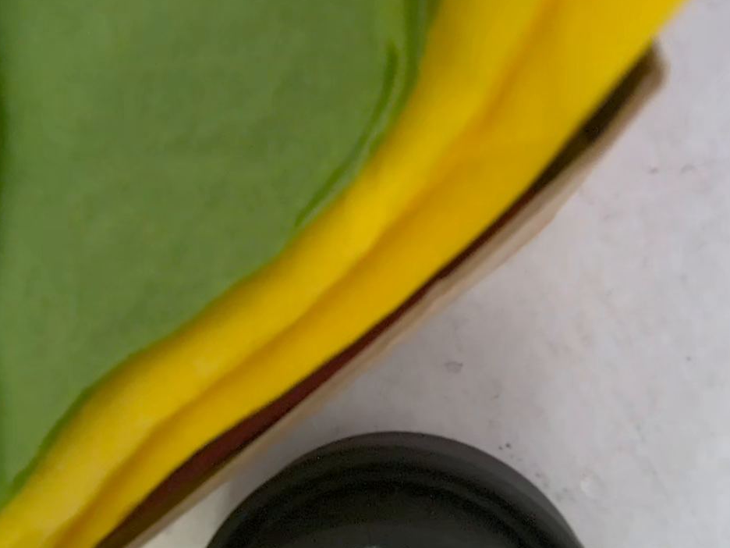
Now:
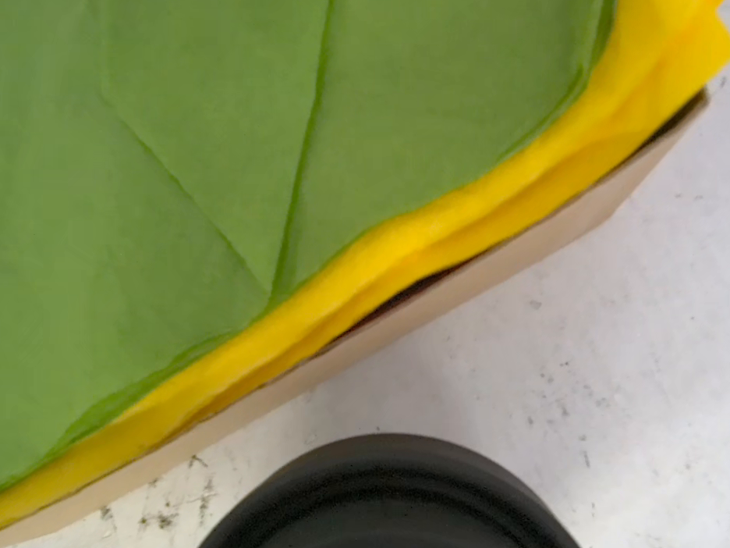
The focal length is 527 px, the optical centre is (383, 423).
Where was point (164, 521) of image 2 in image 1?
out of view
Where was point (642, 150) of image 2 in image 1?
[545, 180]
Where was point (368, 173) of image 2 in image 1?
[85, 281]
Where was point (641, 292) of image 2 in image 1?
[608, 328]
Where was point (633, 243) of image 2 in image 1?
[590, 256]
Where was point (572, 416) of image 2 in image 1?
hidden
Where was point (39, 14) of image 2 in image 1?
out of view
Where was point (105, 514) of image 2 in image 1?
out of view
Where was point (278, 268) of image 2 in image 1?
out of view
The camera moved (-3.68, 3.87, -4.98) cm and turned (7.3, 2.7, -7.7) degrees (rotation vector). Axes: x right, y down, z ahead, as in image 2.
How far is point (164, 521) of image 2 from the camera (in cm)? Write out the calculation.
Match in image 1: out of view, so can't triangulate
Depth by eye ~ 17.3 cm
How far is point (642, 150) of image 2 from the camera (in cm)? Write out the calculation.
Match in image 1: (545, 180)
Lens distortion: small, but non-square pixels can throw off triangulation
Depth by eye ~ 11.0 cm
